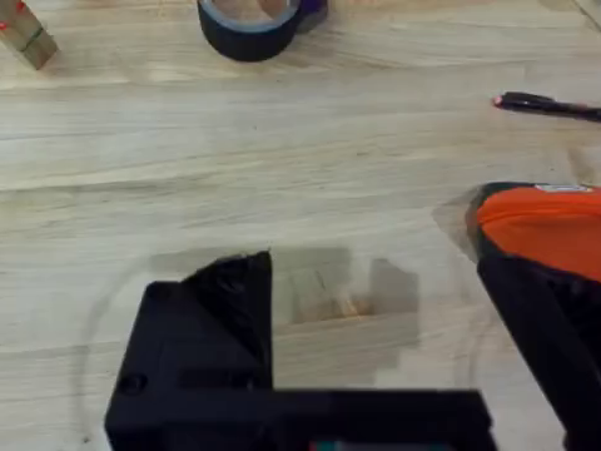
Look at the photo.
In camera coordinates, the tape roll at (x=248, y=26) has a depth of 382 mm.
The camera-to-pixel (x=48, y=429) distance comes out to 354 mm.
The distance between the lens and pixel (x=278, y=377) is 384 mm.
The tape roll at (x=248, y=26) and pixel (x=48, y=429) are 367 mm apart.
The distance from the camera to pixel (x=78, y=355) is 366 mm.
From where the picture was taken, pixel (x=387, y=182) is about 425 mm away.
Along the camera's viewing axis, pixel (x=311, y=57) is 436 mm out.
